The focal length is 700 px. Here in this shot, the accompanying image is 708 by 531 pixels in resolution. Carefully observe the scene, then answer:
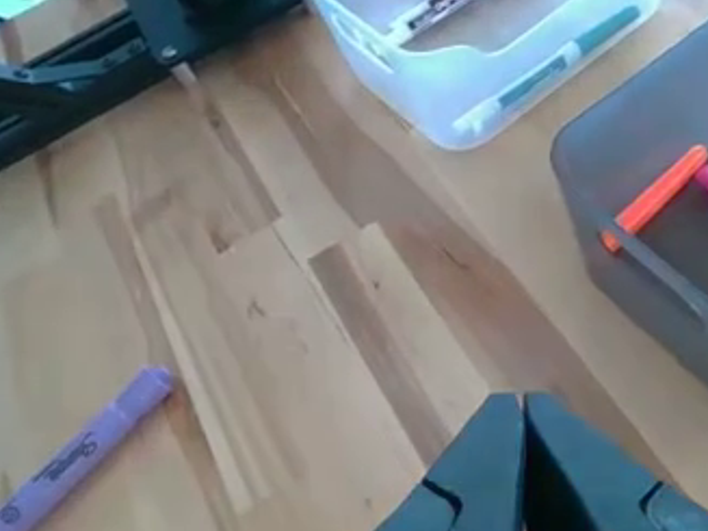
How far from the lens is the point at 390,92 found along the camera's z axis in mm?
423

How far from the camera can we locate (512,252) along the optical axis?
365 millimetres

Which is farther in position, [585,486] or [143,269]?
[143,269]

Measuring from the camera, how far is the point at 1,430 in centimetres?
41.2

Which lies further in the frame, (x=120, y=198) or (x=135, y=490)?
(x=120, y=198)

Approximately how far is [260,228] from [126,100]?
0.602ft

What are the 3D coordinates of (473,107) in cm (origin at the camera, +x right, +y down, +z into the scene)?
(6.7, -8.8, 39.1)

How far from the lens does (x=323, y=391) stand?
357mm

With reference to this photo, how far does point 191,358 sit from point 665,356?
0.247 metres

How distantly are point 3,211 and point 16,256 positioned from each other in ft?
0.156

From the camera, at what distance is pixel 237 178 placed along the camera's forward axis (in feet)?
1.520

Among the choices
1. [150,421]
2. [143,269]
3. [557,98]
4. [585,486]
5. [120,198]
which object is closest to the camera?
[585,486]

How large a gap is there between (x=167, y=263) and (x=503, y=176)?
206 mm

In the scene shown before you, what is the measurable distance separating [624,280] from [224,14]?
0.365 m

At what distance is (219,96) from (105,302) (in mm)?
167

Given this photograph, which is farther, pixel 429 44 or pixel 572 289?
pixel 429 44

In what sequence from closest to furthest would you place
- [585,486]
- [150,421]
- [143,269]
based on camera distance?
1. [585,486]
2. [150,421]
3. [143,269]

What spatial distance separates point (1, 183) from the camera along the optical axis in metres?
0.538

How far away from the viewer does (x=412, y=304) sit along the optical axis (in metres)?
0.368

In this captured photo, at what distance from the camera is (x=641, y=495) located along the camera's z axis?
67 mm

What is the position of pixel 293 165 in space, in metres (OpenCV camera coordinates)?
(-0.036, -0.062, 0.453)

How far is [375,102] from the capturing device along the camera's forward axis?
1.513ft

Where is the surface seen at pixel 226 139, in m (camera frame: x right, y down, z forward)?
(-0.082, -0.083, 0.488)
